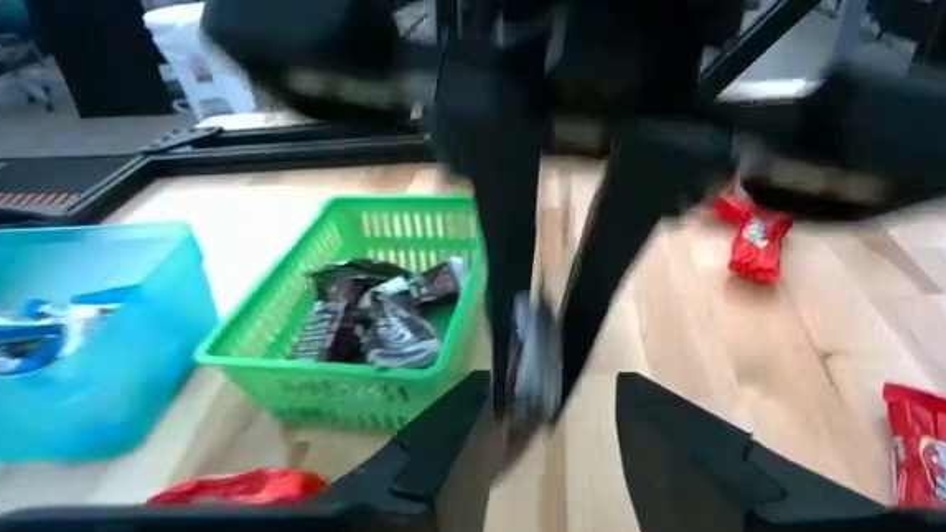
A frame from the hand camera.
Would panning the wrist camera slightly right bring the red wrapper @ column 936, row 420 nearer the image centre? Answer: Yes.
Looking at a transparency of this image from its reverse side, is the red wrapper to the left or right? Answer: Left.
